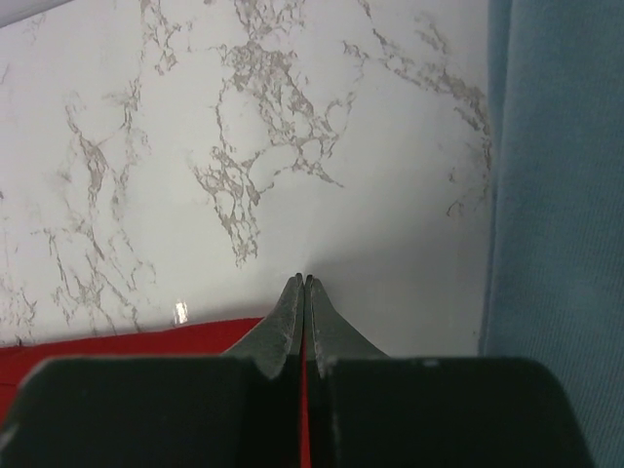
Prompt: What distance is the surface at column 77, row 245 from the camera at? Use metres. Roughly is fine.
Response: 0.20 m.

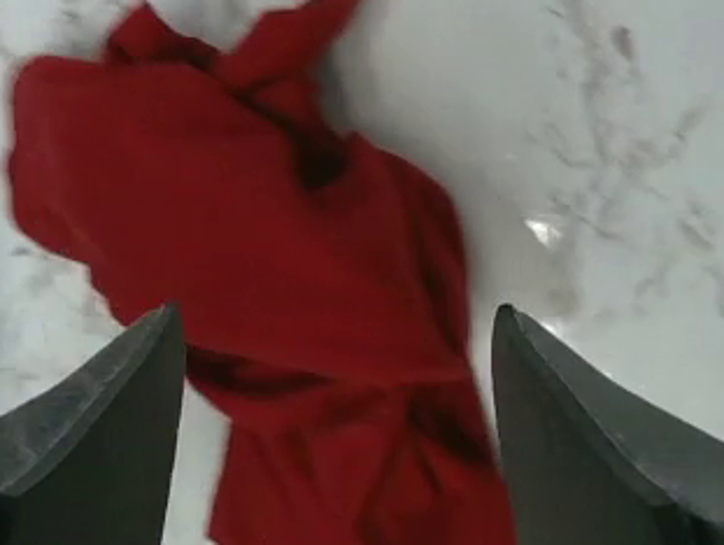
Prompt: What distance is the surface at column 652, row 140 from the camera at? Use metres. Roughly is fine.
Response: 0.35 m.

